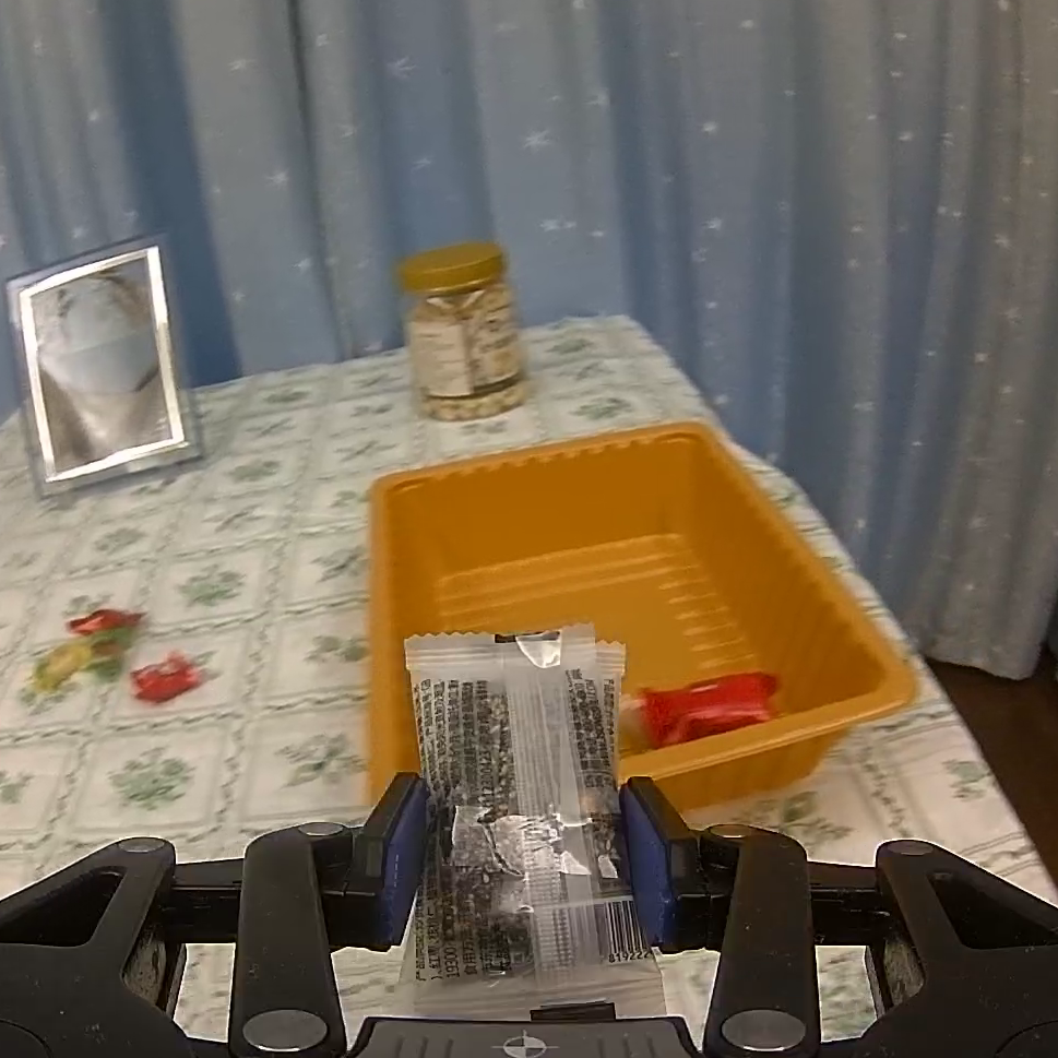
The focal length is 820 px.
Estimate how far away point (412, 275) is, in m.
0.644
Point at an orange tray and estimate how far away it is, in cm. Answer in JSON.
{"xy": [643, 536], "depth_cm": 51.5}
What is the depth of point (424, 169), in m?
0.854
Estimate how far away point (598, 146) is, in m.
0.795
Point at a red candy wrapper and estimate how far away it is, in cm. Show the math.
Pixel: (728, 703)
Endpoints: (638, 721), (770, 698)
Size in the image = √((770 − 638)² + (721 − 698)²) = 134 px
Real size ≈ 6.0 cm
Depth = focal length × real size ÷ size in the image = 820 × 6.0 ÷ 134 = 36.7 cm
